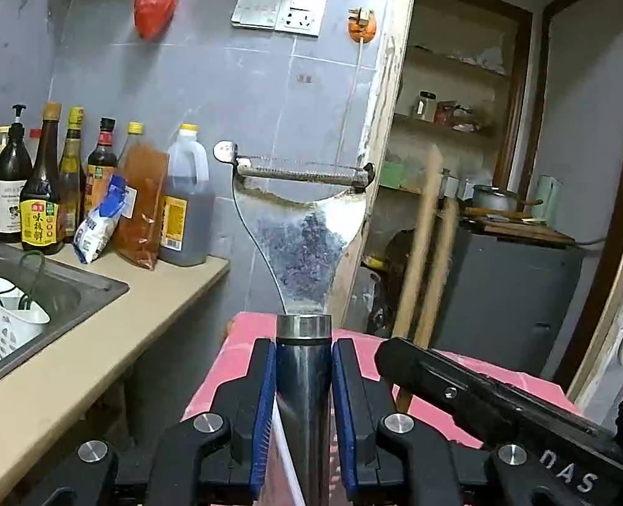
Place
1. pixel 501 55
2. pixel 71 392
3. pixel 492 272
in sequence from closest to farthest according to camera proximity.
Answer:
pixel 71 392
pixel 492 272
pixel 501 55

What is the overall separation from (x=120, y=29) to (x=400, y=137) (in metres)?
1.533

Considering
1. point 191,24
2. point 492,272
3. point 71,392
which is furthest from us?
point 492,272

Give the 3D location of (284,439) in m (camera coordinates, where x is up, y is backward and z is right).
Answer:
(-0.053, -0.098, -0.007)

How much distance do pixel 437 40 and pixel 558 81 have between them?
684 mm

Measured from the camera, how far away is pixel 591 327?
768 mm

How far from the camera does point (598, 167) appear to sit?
1.032m

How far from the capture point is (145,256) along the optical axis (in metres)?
0.592

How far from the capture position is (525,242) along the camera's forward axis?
105.9cm

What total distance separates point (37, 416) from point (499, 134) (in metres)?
2.106

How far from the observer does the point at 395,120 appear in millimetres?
1870

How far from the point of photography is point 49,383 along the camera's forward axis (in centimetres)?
27.7

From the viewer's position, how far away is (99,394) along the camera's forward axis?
0.303m

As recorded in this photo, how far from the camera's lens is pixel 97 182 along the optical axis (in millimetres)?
644

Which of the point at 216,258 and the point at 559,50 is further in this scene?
the point at 559,50

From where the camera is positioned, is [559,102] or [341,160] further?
[559,102]

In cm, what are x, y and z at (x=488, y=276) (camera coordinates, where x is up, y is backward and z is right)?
(-7.0, -104.6, 53.2)

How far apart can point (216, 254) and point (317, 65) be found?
0.409m

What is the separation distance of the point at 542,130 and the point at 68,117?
1862 millimetres

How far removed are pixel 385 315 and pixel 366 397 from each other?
5.504 ft

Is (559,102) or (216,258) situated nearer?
(216,258)

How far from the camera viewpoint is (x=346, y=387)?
0.294ft

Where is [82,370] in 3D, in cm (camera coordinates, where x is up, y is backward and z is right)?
(-11.7, -31.4, -22.8)
